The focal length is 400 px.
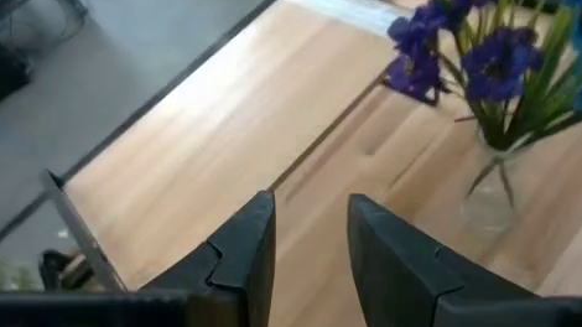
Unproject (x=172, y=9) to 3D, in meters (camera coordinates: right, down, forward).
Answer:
(-0.760, -0.990, 2.502)

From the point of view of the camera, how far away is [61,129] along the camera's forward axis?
2.16 metres

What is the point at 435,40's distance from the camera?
0.847 ft

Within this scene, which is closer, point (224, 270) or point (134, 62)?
point (224, 270)

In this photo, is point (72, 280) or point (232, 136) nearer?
point (232, 136)

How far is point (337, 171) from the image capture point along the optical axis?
0.53m

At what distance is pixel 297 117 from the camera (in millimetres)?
398

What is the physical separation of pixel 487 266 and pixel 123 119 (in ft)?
6.53

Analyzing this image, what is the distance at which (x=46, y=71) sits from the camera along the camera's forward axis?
252.5 centimetres

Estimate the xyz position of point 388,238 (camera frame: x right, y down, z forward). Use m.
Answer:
(0.019, 0.014, 0.079)

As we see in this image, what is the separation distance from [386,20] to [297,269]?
298 mm

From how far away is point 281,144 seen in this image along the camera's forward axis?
386 millimetres

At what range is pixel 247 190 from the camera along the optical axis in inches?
14.49

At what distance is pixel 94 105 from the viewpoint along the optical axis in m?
2.20

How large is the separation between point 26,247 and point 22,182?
420 mm

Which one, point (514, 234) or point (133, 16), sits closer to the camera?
point (514, 234)

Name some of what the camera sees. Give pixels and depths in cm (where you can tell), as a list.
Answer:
- clear glass vase [489, 192]
- shelf [214, 114]: 43.2 cm

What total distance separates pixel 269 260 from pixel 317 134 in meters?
0.30
